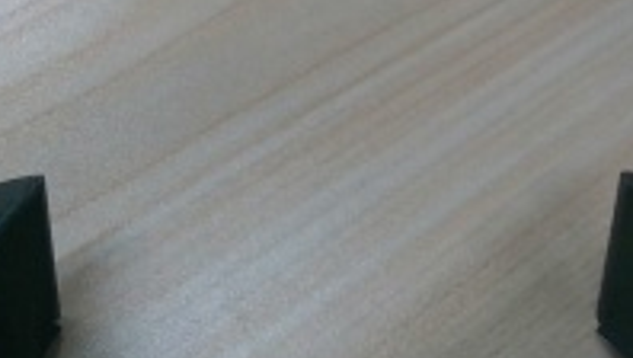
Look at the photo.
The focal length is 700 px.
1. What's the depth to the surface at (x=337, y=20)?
That's 134 millimeters.
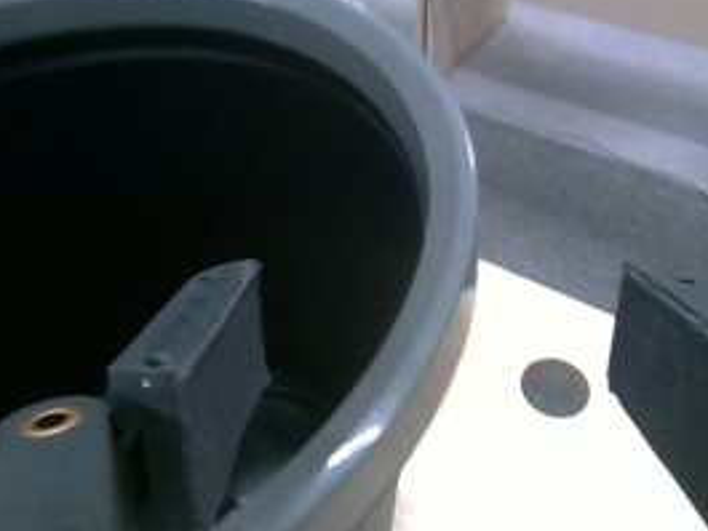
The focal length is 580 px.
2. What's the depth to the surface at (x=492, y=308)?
That's 471 millimeters.
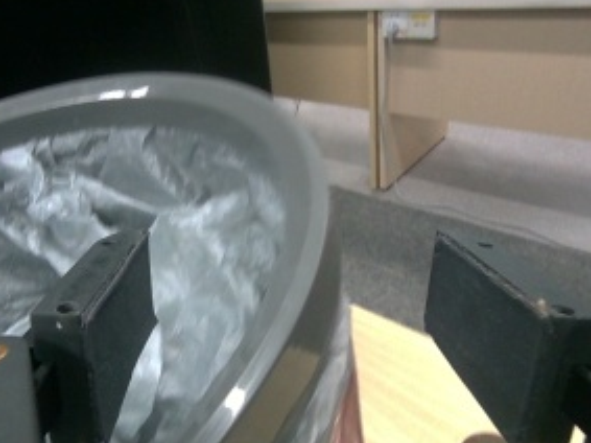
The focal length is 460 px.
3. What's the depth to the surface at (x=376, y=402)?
That's 388 millimeters.
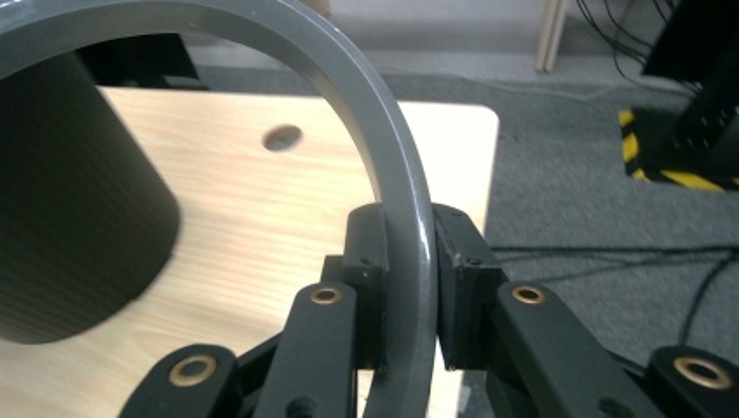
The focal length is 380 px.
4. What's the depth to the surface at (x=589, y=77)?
That's 1485 millimeters.
